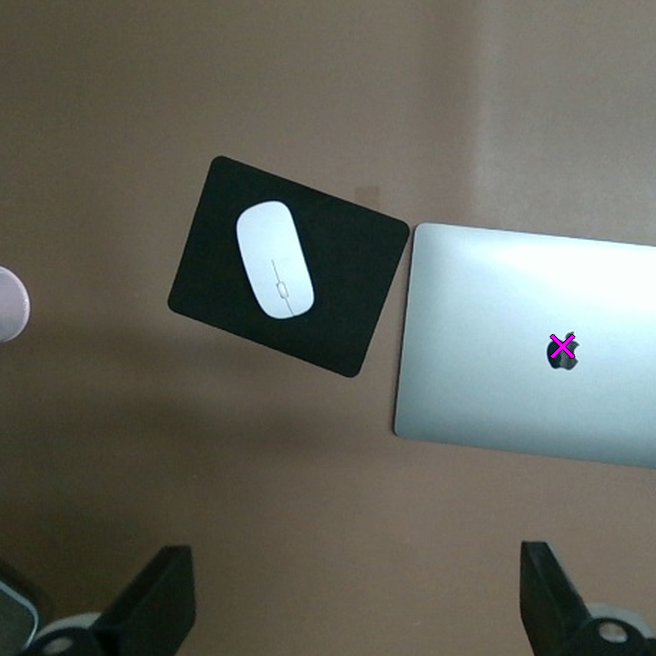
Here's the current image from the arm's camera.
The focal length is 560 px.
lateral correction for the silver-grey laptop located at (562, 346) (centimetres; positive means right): +17.0
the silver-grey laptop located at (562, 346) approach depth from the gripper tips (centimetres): 37.0
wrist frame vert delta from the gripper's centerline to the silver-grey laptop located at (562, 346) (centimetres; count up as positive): +2.8
